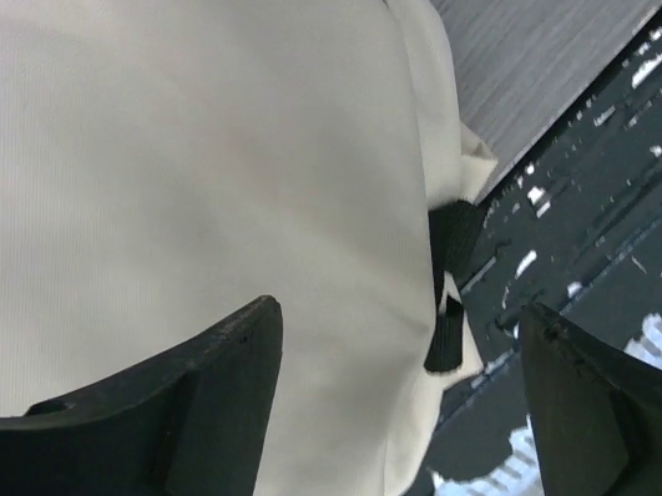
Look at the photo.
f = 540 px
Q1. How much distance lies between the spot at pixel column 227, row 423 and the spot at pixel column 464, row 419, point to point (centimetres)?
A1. In the real scene, the spot at pixel column 227, row 423 and the spot at pixel column 464, row 419 are separated by 18.8 cm, point to point.

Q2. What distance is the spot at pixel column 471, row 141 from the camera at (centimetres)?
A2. The estimated depth of the spot at pixel column 471, row 141 from the camera is 20.1 cm.

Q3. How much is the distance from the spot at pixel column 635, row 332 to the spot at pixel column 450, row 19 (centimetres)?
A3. From the spot at pixel column 635, row 332 to the spot at pixel column 450, row 19 it is 16.6 cm.

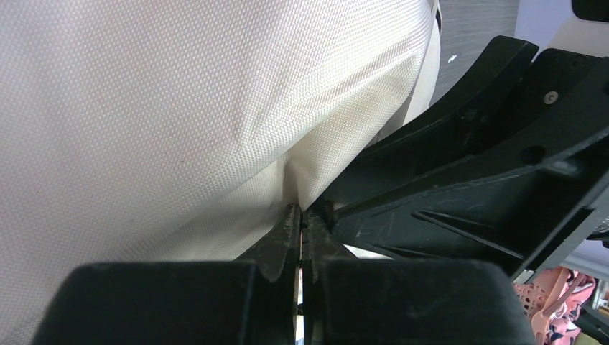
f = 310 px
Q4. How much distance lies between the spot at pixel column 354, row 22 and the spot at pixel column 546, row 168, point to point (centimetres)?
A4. In the real scene, the spot at pixel column 354, row 22 and the spot at pixel column 546, row 168 are separated by 8.7 cm, point to point.

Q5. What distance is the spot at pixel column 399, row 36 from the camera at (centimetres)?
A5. The estimated depth of the spot at pixel column 399, row 36 from the camera is 12.1 cm.

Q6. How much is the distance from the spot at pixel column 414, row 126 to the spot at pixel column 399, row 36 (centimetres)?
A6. From the spot at pixel column 414, row 126 to the spot at pixel column 399, row 36 it is 4.7 cm.

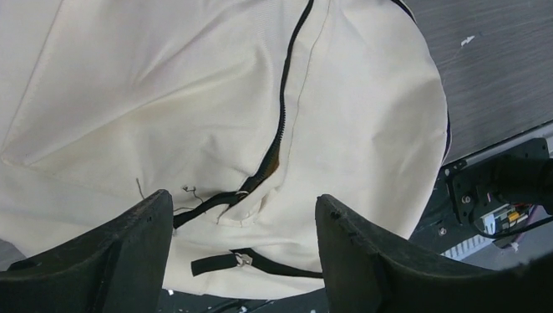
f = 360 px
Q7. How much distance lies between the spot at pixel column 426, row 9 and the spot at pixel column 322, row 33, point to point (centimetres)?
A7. In the real scene, the spot at pixel column 426, row 9 and the spot at pixel column 322, row 33 are separated by 24.3 cm, point to point.

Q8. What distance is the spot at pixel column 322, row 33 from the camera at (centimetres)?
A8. The estimated depth of the spot at pixel column 322, row 33 from the camera is 31.1 cm.

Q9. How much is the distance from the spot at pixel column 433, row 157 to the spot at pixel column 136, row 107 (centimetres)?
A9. From the spot at pixel column 433, row 157 to the spot at pixel column 136, row 107 it is 26.2 cm.

